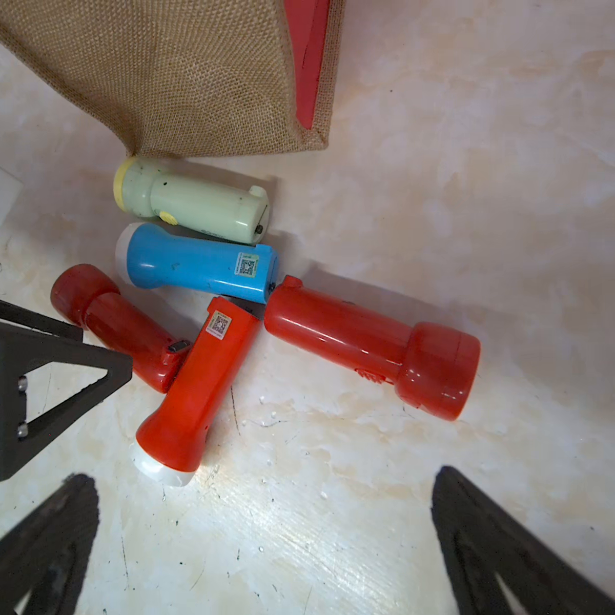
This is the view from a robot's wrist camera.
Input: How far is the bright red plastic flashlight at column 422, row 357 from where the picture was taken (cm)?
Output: 18.3
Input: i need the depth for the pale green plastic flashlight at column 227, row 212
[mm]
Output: 246
